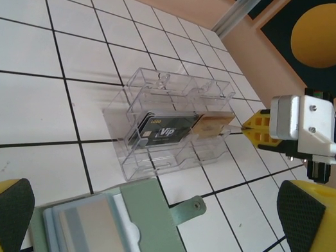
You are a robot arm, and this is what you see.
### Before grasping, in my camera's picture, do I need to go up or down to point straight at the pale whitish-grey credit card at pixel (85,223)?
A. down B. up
A

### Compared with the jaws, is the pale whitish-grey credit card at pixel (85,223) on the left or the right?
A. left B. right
A

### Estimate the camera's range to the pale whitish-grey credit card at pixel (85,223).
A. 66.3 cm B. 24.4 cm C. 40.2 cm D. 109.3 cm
B

